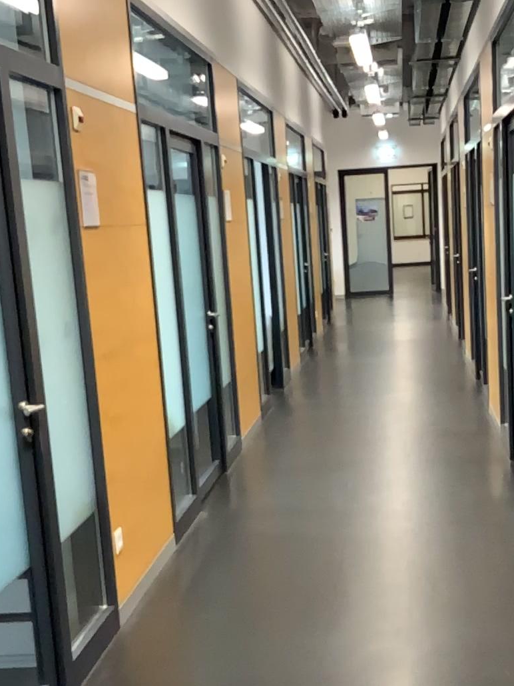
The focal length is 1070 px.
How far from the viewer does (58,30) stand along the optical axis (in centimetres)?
412

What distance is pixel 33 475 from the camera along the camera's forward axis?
357 centimetres

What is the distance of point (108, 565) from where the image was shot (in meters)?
4.28

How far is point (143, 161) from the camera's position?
199 inches

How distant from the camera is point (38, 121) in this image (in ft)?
12.7

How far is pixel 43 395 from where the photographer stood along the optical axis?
3.69m

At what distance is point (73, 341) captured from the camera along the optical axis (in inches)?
162
